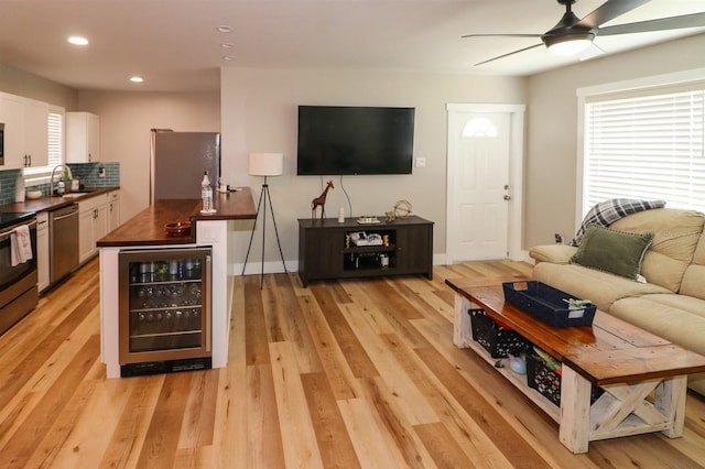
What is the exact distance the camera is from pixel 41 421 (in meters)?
2.66

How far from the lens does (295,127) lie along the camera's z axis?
5883mm

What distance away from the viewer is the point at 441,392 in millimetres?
3035

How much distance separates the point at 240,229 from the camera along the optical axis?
5.94 metres

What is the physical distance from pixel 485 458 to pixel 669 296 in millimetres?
2063

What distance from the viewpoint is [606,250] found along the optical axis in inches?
163

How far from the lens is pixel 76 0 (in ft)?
10.6

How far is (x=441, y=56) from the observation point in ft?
16.8

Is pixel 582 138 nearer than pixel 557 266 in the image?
No

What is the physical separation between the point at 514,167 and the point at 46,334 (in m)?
5.49

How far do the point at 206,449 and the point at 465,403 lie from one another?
4.69ft

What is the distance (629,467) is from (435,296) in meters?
2.88

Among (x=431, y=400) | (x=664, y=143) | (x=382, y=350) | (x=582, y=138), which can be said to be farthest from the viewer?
(x=582, y=138)

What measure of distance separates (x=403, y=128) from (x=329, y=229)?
5.28ft

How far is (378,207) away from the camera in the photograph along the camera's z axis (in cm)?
624

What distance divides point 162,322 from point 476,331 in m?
2.12

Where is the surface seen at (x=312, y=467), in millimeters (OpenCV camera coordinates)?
(-182, 1053, 2287)

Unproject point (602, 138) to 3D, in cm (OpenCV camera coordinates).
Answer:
(262, -101, 531)

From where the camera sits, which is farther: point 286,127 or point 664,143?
point 286,127

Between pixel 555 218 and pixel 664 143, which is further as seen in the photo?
pixel 555 218

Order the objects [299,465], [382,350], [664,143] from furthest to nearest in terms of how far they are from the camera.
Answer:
[664,143] → [382,350] → [299,465]

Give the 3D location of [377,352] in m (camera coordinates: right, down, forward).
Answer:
(0.18, 0.85, 3.64)

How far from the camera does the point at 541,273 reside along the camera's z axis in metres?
4.34
